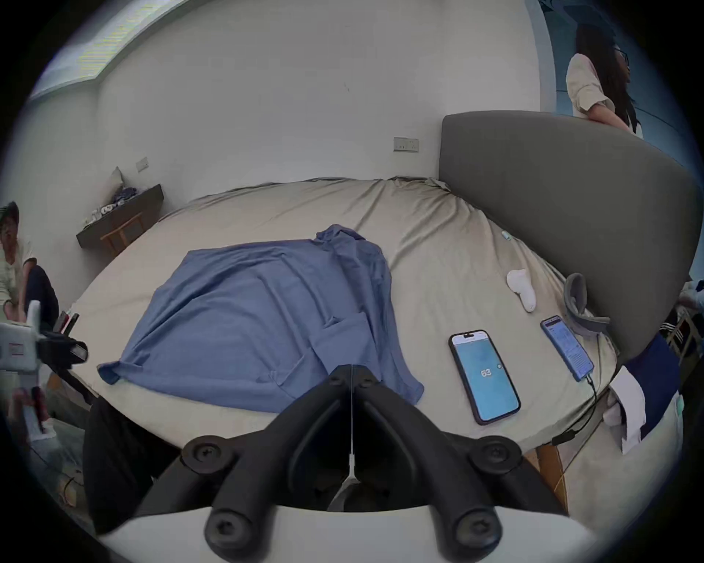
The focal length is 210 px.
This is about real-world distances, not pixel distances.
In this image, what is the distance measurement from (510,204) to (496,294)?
1.661 feet

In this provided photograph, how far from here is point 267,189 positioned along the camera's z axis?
120.3 cm

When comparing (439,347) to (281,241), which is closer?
(439,347)

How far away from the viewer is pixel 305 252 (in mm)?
547

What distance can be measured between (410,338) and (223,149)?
1.657 meters

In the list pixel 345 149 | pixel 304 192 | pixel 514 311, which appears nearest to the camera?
pixel 514 311

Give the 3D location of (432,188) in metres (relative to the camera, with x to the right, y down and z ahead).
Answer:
(0.504, -0.587, 1.168)

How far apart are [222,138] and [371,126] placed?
1.045 m

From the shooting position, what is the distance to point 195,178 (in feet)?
3.963

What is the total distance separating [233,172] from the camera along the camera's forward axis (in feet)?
4.057

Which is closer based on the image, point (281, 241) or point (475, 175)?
point (281, 241)

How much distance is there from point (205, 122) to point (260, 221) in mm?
1151

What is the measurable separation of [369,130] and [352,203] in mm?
706

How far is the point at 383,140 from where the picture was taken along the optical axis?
3.851 feet

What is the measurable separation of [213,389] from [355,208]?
76.3 cm

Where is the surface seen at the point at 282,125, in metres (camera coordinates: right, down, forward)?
(-0.457, -1.027, 1.076)

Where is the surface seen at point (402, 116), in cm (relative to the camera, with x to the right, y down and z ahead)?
(33.3, -108.3, 106.4)

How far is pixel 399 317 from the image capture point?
0.372 metres

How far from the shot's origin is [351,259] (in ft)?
1.476

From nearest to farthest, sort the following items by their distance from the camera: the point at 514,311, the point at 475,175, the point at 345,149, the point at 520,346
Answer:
the point at 520,346, the point at 514,311, the point at 475,175, the point at 345,149

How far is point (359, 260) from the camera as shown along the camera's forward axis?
1.454ft

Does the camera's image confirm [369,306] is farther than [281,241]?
No

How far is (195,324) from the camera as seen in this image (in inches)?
13.57
